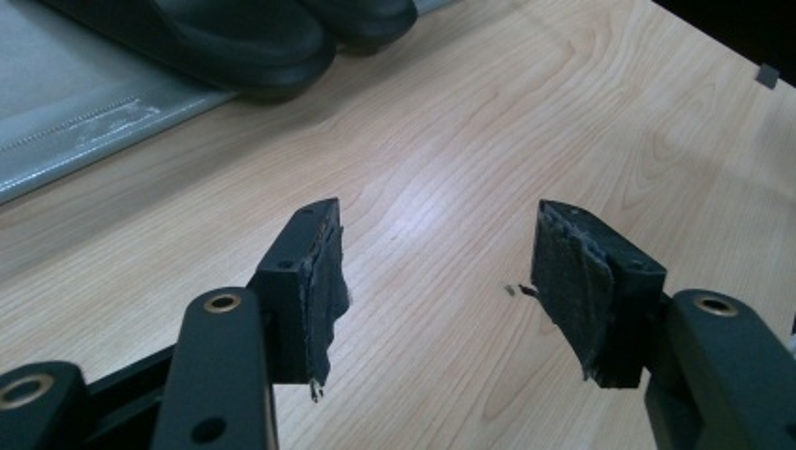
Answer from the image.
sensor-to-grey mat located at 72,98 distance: 230 mm.
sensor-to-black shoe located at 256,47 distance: 237 mm.
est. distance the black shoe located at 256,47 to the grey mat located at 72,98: 107 mm.
